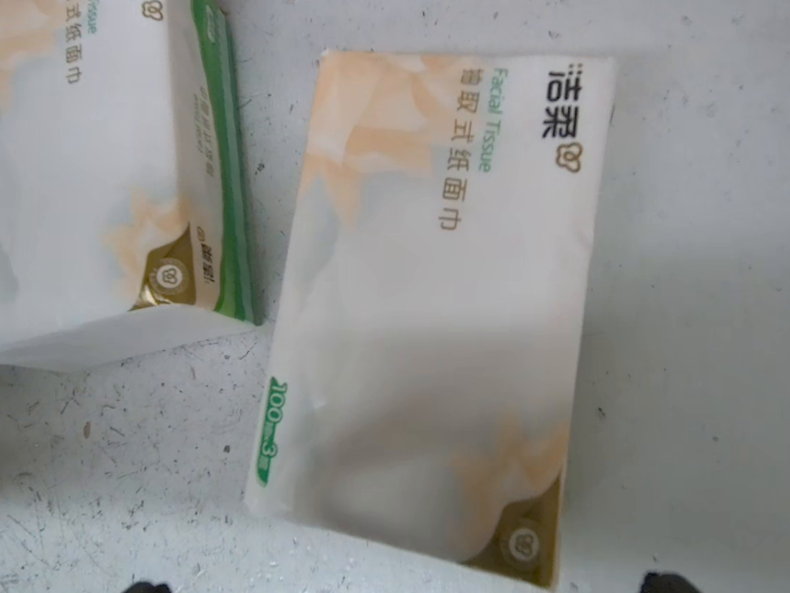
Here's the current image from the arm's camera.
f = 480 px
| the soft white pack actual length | 13 centimeters |
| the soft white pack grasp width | 9 centimeters |
